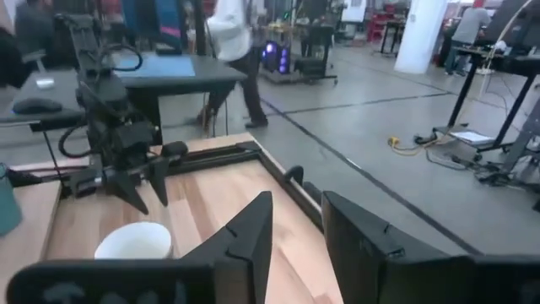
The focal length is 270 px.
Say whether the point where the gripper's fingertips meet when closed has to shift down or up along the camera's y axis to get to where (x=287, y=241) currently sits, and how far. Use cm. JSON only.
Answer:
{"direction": "down", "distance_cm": 15.2}

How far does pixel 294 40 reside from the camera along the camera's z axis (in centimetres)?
471.8

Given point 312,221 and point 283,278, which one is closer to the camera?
point 283,278

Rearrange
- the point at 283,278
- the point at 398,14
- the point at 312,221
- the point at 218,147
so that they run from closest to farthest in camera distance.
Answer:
the point at 283,278 < the point at 312,221 < the point at 218,147 < the point at 398,14

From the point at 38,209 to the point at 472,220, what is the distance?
2.34 meters

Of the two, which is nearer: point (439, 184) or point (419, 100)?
point (439, 184)

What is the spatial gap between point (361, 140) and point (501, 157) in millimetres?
1345

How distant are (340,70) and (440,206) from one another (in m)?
3.81

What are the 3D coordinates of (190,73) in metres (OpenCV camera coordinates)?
(-0.311, -0.307, 1.050)

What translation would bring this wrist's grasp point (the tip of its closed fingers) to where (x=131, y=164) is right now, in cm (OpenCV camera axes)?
(-23.9, 0.0, 33.5)

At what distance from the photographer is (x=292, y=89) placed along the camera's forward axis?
4.37 metres

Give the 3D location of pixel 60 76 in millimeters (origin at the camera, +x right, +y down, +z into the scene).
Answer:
(-894, -324, 1148)

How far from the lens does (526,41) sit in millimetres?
2192

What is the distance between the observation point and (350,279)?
7.8 cm

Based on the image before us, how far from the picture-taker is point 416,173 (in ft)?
7.90

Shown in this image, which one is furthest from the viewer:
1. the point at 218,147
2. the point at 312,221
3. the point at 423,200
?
the point at 423,200

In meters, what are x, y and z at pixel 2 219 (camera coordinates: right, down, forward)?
(-0.423, 0.105, 0.427)

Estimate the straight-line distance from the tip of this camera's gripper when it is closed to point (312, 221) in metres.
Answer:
0.49

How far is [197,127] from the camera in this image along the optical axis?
2683mm

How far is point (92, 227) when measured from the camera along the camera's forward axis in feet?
1.72

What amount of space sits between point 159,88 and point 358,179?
178.4 cm

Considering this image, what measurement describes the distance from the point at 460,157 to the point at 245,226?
3247 millimetres

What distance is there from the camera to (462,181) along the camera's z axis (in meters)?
2.34

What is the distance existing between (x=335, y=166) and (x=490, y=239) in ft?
3.84

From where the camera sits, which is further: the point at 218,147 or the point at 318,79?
the point at 318,79

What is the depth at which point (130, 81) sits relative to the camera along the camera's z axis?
902 millimetres

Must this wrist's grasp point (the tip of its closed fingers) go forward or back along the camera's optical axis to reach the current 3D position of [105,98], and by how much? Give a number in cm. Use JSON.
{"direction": "forward", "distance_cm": 30.2}
